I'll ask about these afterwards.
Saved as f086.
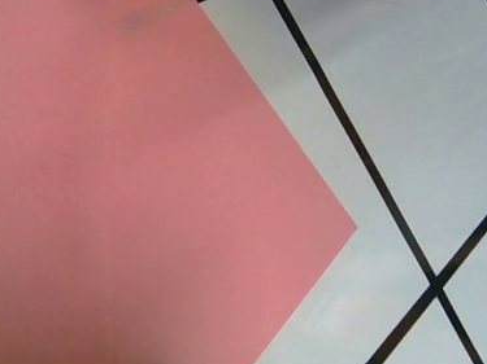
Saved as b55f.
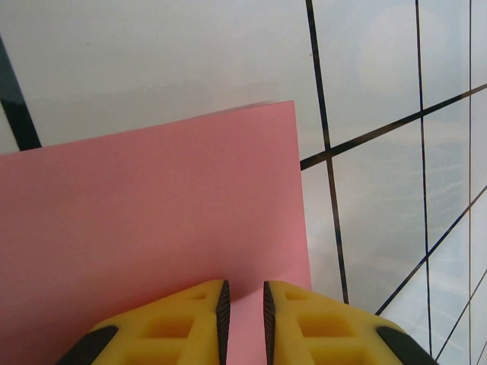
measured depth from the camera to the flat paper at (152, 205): 7.8 cm.
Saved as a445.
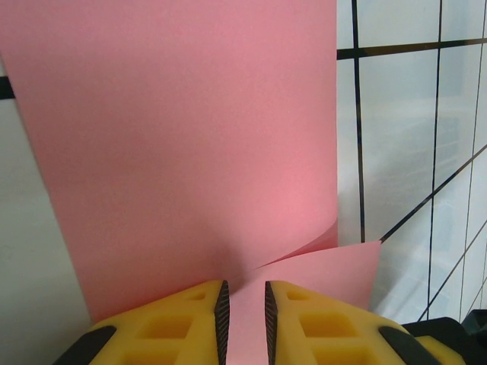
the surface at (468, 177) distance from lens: 27.5 cm.
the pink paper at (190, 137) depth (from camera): 8.0 cm.
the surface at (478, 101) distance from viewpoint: 26.3 cm.
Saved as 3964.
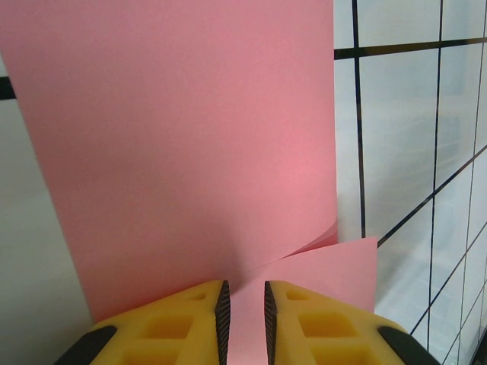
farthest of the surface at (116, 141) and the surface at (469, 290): The surface at (469, 290).
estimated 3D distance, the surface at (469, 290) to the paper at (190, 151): 40.0 cm.
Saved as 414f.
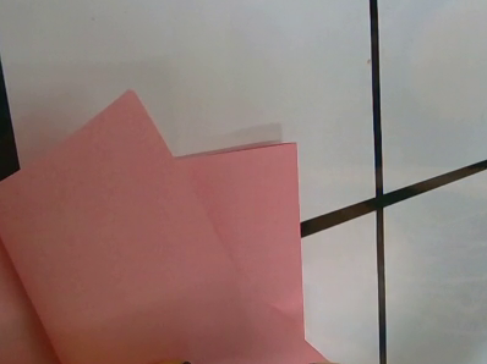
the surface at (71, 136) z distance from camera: 7.5 cm.
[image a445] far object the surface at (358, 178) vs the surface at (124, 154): The surface at (358, 178).
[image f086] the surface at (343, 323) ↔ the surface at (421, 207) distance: 4.7 cm.
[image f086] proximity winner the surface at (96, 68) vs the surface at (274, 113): The surface at (96, 68).
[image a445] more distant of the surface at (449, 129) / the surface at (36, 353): The surface at (449, 129).
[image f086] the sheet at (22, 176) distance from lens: 9.1 cm.
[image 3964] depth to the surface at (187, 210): 8.3 cm.
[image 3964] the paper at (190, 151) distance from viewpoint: 8.1 cm.
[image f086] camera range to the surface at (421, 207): 15.7 cm.
